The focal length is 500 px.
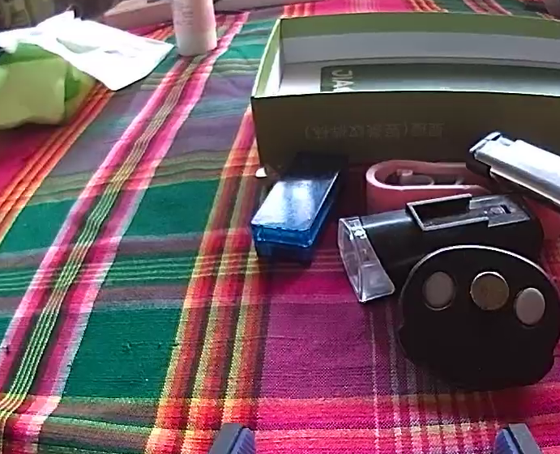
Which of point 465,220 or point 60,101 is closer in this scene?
point 465,220

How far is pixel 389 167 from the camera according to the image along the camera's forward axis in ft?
0.619

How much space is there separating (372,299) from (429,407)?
0.044 m

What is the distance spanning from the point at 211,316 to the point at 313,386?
0.045 meters

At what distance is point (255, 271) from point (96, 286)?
0.207ft

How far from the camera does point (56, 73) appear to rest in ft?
0.996

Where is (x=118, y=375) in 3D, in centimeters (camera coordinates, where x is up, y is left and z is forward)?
(-4.5, 5.3, 14.8)

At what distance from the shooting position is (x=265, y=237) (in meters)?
0.173

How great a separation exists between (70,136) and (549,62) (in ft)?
1.092

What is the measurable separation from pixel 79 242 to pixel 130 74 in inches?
7.27

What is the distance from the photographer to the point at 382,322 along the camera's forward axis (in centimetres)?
14.9

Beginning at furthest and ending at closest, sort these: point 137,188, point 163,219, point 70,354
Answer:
1. point 137,188
2. point 163,219
3. point 70,354

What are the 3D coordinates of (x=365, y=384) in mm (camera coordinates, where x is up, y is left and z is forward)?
(-44, -23, 133)

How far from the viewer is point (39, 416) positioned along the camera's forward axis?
0.137m

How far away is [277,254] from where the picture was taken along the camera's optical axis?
0.177 m

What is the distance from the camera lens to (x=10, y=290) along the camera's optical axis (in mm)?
191

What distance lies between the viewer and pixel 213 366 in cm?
14.5

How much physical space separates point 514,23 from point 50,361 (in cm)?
33.6

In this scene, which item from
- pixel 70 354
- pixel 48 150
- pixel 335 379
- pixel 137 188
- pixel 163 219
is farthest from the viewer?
pixel 48 150

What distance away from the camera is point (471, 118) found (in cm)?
20.0

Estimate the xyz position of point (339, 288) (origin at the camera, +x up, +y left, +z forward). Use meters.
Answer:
(-0.020, -0.020, 0.164)

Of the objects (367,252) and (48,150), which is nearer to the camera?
(367,252)
